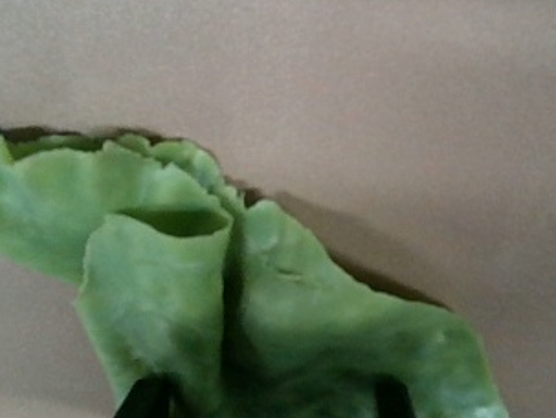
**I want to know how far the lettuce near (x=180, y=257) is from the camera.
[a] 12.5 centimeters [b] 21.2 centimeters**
[a] 12.5 centimeters

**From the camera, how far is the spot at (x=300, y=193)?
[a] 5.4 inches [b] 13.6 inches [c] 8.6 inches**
[a] 5.4 inches

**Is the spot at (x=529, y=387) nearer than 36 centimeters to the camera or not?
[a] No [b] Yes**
[b] Yes

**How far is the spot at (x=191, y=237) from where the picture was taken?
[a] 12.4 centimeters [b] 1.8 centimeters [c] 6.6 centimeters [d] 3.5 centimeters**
[a] 12.4 centimeters

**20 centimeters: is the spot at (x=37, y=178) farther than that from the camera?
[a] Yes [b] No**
[b] No

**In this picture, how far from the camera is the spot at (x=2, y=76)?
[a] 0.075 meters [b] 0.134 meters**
[b] 0.134 meters

